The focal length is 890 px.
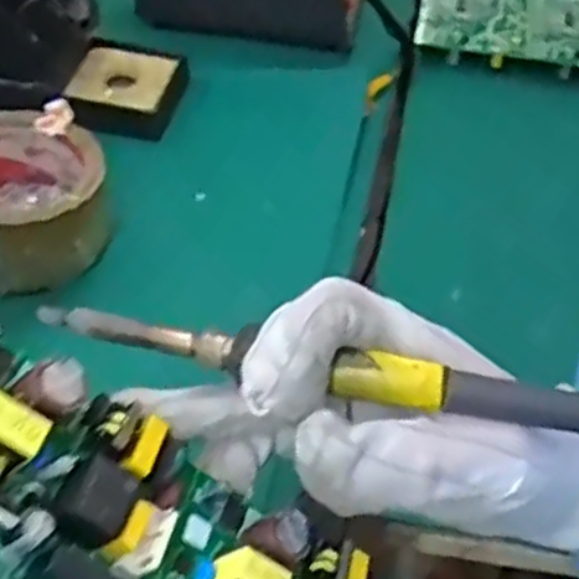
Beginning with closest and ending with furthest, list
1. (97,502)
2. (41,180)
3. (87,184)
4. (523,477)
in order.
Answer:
(97,502), (523,477), (87,184), (41,180)

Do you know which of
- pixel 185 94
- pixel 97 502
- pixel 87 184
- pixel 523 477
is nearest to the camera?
pixel 97 502

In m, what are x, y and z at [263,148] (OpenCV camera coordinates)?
(-0.016, -0.087, 0.550)

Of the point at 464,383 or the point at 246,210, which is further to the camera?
the point at 246,210

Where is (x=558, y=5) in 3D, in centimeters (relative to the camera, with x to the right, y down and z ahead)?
(21.4, -22.6, 69.9)

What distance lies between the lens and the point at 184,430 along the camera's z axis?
27.4 cm

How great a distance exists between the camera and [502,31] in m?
0.667

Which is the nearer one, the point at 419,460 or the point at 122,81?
the point at 419,460

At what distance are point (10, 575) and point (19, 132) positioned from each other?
1.056ft

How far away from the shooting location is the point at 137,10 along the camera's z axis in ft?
2.082

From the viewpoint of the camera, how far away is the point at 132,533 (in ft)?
0.790

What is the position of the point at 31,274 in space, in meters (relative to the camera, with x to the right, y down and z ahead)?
(-0.129, -0.007, 0.460)

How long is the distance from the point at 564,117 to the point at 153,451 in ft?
1.486

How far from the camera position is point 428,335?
0.282m

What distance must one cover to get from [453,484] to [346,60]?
42.5 cm

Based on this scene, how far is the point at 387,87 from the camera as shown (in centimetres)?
59.8

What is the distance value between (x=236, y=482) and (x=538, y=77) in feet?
1.515

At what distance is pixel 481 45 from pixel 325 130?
16.9cm

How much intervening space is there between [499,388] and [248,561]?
0.295ft

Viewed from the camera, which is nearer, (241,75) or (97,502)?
(97,502)

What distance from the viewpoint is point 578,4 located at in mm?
701

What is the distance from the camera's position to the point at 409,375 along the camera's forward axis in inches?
10.50

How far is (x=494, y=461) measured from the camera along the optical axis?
259 mm
